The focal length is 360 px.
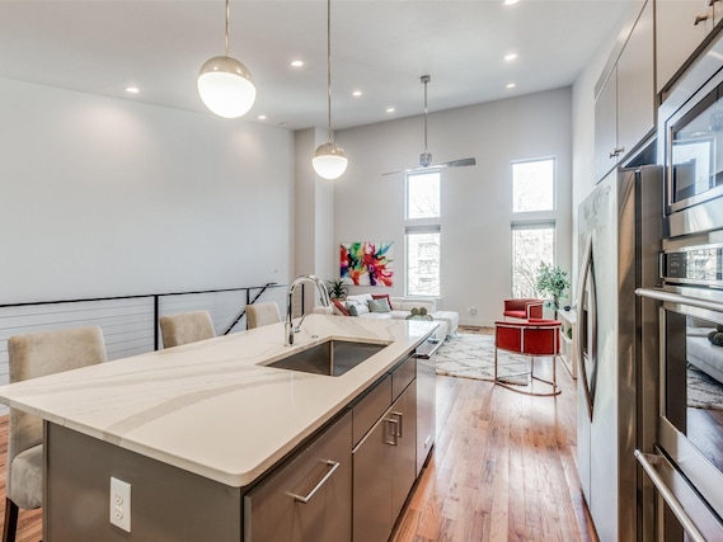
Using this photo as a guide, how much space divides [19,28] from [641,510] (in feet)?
18.0

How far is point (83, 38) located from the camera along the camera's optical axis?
3.50m

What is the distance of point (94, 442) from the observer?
3.18 ft

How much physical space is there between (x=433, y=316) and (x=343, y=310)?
1.51m

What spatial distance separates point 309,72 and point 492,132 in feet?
12.5

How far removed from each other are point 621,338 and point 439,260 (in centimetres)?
615

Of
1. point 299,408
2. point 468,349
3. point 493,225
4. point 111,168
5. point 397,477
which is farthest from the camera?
point 493,225

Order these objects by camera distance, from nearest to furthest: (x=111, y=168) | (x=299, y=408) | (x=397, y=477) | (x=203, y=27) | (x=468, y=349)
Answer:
(x=299, y=408) → (x=397, y=477) → (x=203, y=27) → (x=111, y=168) → (x=468, y=349)

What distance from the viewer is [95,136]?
4.37 metres

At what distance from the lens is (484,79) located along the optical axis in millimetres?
5659

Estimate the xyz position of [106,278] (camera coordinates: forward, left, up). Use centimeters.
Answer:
(445, 324, -10)

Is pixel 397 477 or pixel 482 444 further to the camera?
pixel 482 444

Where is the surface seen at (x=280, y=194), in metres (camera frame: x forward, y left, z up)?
(7.01, 1.60, 1.49)

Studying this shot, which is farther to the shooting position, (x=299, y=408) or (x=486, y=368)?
(x=486, y=368)

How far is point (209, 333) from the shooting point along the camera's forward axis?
2.53 meters

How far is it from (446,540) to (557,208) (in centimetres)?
620

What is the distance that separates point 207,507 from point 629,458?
146 centimetres

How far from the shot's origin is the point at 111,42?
3.62 metres

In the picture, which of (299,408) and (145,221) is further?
(145,221)

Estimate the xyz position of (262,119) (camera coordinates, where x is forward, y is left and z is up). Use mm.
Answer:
(6398, 1782, 2703)

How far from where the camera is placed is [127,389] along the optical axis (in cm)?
120

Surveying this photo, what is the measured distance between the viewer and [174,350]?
1.74 metres

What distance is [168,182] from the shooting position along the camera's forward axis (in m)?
5.14
